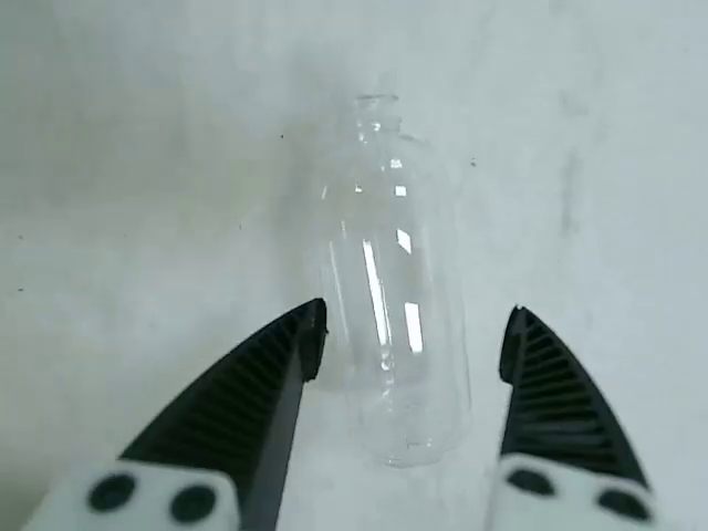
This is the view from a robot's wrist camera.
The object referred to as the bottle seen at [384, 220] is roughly one hundred thirty-nine millimetres long.
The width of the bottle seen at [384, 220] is forty-eight millimetres.
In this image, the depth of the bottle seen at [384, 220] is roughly one hundred seventy-four millimetres.
